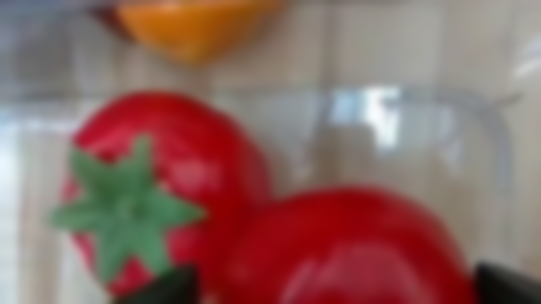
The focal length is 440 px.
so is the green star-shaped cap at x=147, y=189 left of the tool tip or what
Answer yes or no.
yes
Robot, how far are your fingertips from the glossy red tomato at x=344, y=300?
0.6 inches
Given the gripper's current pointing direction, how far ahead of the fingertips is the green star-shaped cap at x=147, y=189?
0.7 inches
